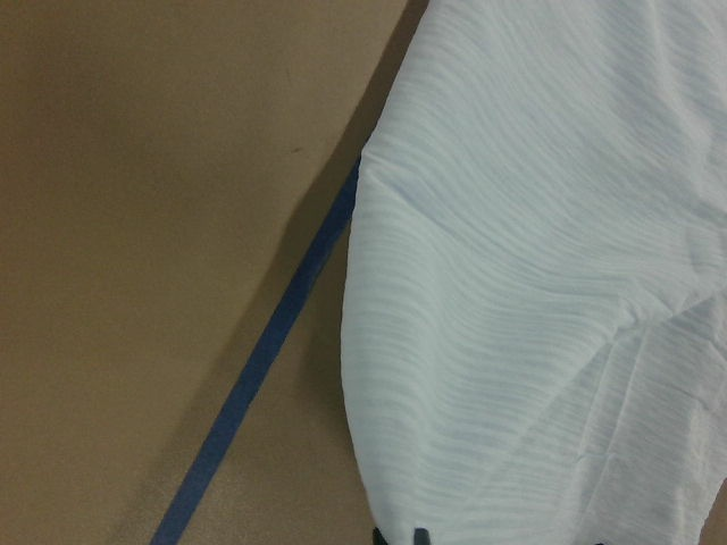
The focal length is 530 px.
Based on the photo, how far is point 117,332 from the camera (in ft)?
0.621

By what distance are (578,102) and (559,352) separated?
0.119 m

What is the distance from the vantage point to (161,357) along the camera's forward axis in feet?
0.644

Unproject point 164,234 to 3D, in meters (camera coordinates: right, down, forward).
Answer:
(-0.073, -0.015, 0.192)

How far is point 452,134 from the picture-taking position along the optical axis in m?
0.221

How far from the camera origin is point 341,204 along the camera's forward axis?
0.217m

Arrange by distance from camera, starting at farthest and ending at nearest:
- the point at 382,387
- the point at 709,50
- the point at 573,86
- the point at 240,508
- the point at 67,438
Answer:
the point at 709,50 → the point at 573,86 → the point at 240,508 → the point at 67,438 → the point at 382,387

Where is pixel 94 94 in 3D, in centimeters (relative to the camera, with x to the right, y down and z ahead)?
(-9.1, -6.1, 17.8)

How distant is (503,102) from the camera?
232mm

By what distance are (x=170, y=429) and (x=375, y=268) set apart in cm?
10.0

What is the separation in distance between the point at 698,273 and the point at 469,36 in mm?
194

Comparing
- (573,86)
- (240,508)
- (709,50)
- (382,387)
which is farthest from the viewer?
(709,50)

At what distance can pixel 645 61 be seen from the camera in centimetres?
26.9

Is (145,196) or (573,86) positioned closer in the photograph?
(145,196)

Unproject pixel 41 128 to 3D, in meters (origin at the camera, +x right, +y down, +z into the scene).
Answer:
(-0.106, -0.048, 0.173)

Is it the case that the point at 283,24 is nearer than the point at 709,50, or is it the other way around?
the point at 283,24

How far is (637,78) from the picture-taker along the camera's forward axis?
0.880ft

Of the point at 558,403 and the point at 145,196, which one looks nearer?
the point at 145,196

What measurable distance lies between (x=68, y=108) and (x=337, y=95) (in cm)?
9.7

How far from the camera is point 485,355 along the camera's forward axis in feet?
0.785

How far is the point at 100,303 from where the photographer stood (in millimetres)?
186

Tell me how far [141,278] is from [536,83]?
188 mm

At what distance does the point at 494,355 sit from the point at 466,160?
8.8 centimetres
